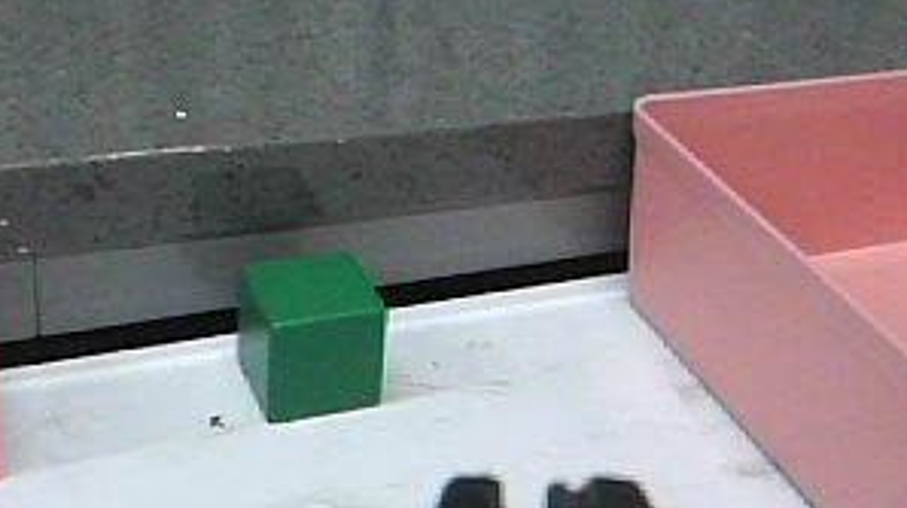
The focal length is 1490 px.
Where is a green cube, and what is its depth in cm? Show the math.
Position in the image: (308, 311)
Edge pixels: (311, 254), (311, 415)
Span in the image = 415 - 254 = 161 px
Real span: about 6.7 cm
Distance = focal length * real span / span in the image = 1490 * 6.7 / 161 = 62.0 cm
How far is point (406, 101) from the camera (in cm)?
66.0
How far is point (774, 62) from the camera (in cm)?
75.8
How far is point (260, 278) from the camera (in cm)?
60.5
